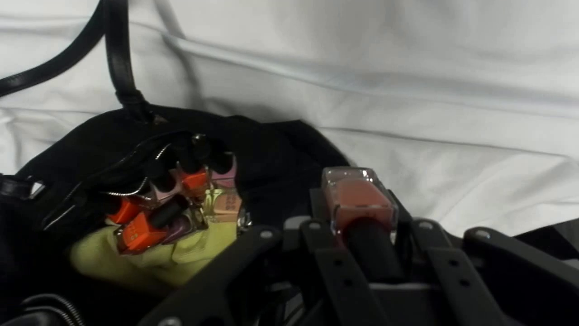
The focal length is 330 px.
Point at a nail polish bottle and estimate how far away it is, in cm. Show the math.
Position in the image: (356, 195)
Edge pixels: (327, 200), (389, 197)
Size in the image = sqrt((389 - 327)**2 + (200 - 197)**2) = 62 px
Real size ~ 2.8 cm
Depth = focal length * real size / size in the image = 330 * 2.8 / 62 = 14.9 cm
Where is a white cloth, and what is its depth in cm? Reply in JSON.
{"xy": [433, 83], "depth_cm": 30.6}
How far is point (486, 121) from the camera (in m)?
0.32
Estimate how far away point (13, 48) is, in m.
0.32
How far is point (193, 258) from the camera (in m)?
0.34
